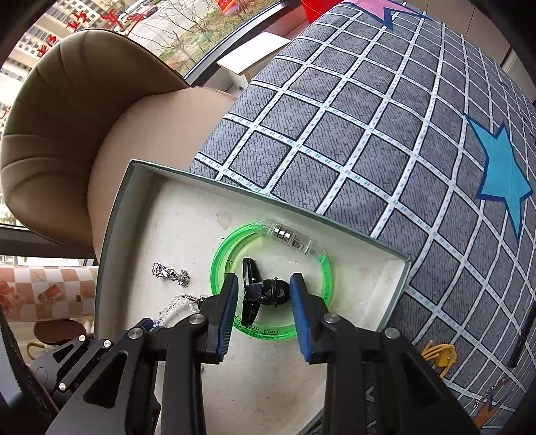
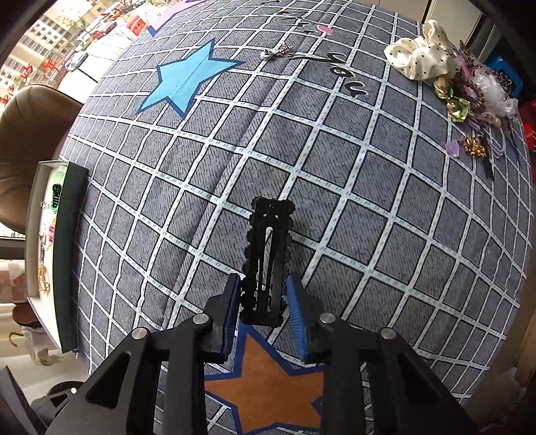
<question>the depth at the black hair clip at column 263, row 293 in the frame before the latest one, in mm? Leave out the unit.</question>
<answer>114</answer>
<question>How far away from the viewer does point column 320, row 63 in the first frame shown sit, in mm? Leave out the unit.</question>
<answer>140</answer>
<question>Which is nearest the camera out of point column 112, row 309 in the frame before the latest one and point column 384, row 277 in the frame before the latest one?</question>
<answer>point column 384, row 277 in the frame before the latest one</answer>
